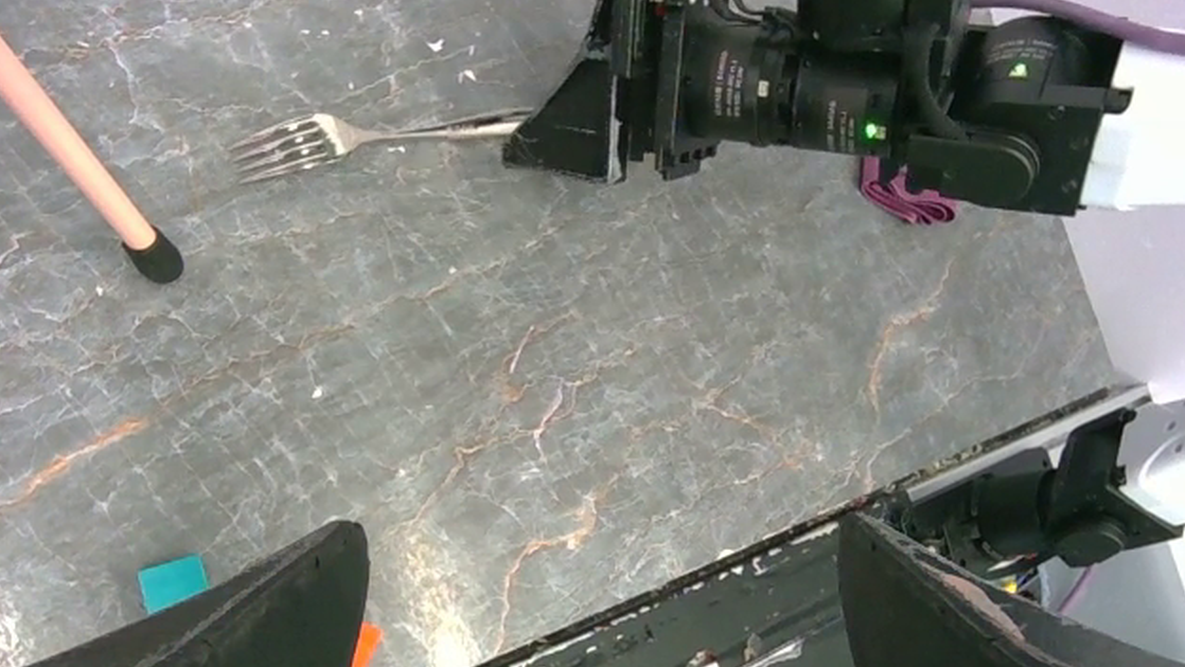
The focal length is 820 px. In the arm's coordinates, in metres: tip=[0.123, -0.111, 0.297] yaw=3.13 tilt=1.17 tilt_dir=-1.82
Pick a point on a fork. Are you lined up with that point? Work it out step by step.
Fork: pixel (315, 139)
Going straight down, the gripper lands at: (321, 593)
Offset right in the image ≈ -0.020 m
Offset up in the image ≈ 0.241 m
Image right, in the arm's axes = (cos(yaw), sin(yaw)) = (cos(3.13), sin(3.13)) = (-1.000, 0.012)
Image up, in the arm's axes = (-sin(yaw), cos(yaw)) = (-0.012, -1.000)
Move = offset right · image right + offset up · image up = -0.020 · (-1.000, 0.012) + 0.241 · (-0.012, -1.000) = (0.017, -0.241) m
Target = tip + move = (0.123, -0.111) + (0.017, -0.241) = (0.140, -0.352) m
Distance to move = √(0.017² + (-0.241)²) = 0.242 m
Lined up (within 0.02 m)? 0.242 ≥ 0.02, so no
